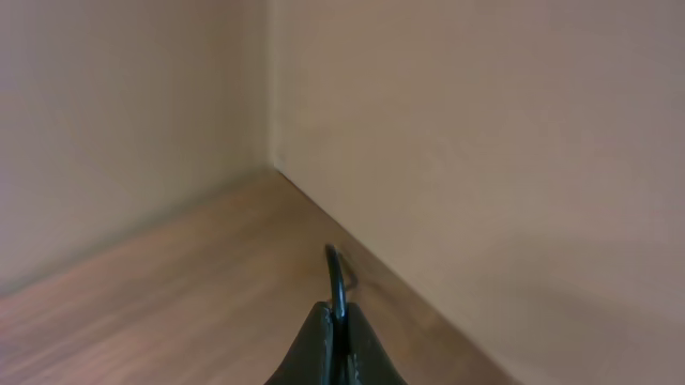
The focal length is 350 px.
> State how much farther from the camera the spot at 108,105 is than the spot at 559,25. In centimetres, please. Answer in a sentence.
The difference in camera distance, the spot at 108,105 minus the spot at 559,25, is 14.4 centimetres.
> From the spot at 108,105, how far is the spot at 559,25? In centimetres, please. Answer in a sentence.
The actual distance between the spot at 108,105 and the spot at 559,25 is close to 46.6 centimetres.
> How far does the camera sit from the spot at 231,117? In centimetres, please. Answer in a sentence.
The camera sees the spot at 231,117 at a depth of 54.9 centimetres.
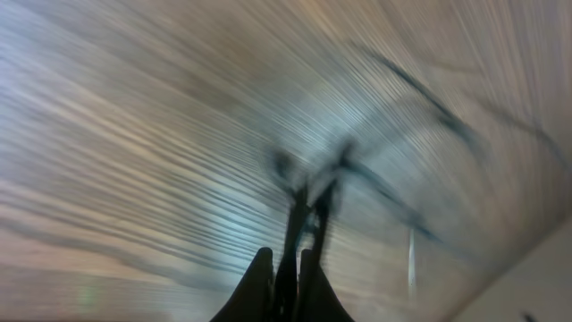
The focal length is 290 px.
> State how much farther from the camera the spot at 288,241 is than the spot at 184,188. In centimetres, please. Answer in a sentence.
The difference in camera distance, the spot at 288,241 minus the spot at 184,188, is 9.7 centimetres.
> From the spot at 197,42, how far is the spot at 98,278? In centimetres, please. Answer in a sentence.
The actual distance between the spot at 197,42 and the spot at 98,278 is close to 21.9 centimetres.
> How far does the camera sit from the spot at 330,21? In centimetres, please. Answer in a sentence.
The camera sees the spot at 330,21 at a depth of 21.1 centimetres.
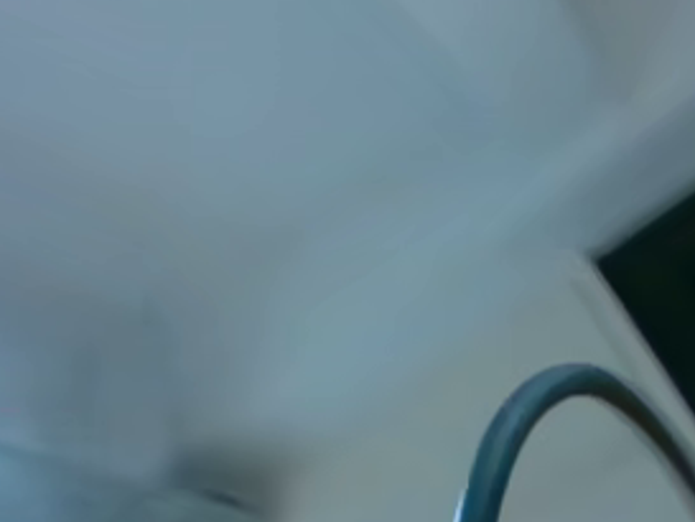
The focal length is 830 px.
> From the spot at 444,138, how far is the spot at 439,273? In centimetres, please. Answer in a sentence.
The actual distance between the spot at 444,138 and the spot at 439,273 is close to 15.1 centimetres.
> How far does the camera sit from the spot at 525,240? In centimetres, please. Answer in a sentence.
The camera sees the spot at 525,240 at a depth of 85.2 centimetres.
